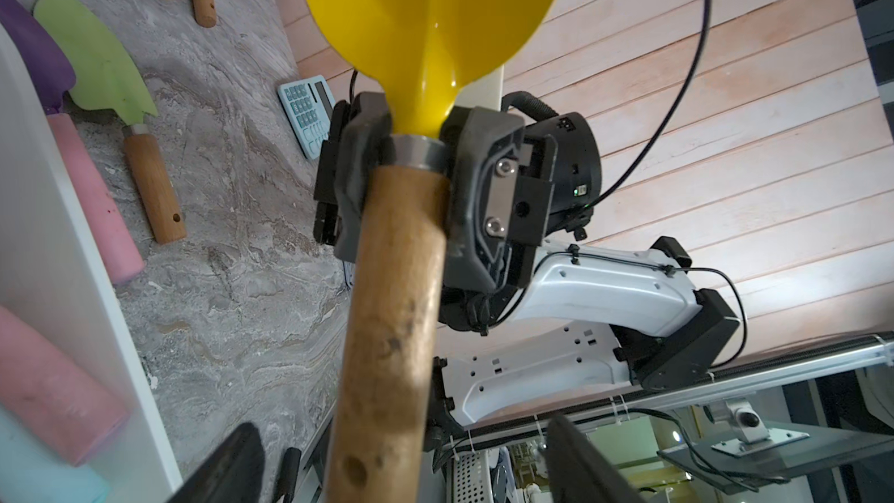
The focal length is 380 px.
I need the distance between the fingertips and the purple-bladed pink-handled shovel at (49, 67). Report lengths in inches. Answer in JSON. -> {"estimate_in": 11.7}
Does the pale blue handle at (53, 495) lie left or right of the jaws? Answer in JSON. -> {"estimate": "left"}
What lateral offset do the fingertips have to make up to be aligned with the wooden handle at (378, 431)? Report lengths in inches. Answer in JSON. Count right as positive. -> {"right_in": -0.2}
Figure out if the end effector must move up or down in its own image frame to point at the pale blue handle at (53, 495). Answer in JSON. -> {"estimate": "down"}
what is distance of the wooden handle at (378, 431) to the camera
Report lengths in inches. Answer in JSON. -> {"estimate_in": 3.2}
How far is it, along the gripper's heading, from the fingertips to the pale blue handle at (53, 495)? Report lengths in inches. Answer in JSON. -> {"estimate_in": 1.1}
